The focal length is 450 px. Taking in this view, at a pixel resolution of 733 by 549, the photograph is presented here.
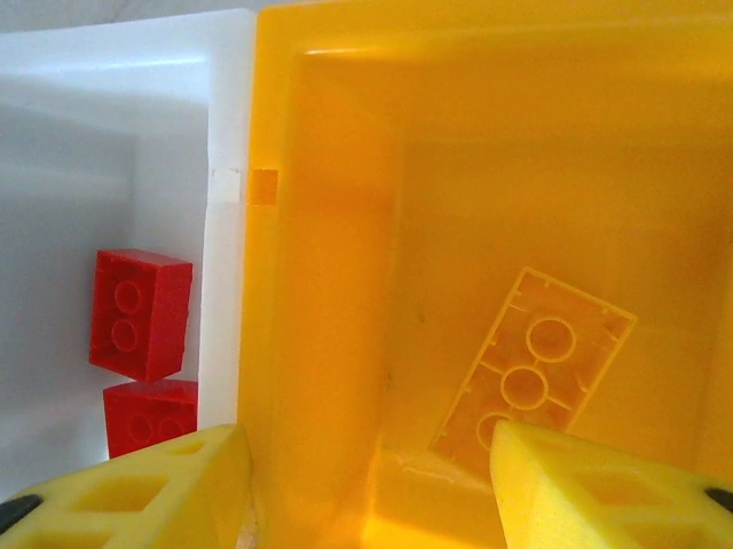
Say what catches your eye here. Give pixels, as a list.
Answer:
- long yellow-orange brick (533, 371)

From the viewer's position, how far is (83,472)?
2.73 inches

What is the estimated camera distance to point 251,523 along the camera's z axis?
0.089 m

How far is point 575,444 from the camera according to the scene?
3.03 inches

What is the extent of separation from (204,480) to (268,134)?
0.061 metres

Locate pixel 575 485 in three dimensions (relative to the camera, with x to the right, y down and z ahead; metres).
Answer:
(0.031, 0.030, 0.064)

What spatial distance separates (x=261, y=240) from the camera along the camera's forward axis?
88 millimetres

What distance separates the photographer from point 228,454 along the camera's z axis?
0.080 m

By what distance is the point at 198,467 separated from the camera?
71 mm

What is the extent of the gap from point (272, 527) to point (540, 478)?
5.6 centimetres

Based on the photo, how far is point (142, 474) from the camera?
7.0 cm

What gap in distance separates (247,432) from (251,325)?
0.021 m

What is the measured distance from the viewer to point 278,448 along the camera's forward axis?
92 mm

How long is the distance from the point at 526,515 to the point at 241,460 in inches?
2.05

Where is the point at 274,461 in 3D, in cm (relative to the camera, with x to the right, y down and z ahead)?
(-1.7, 3.7, 9.0)
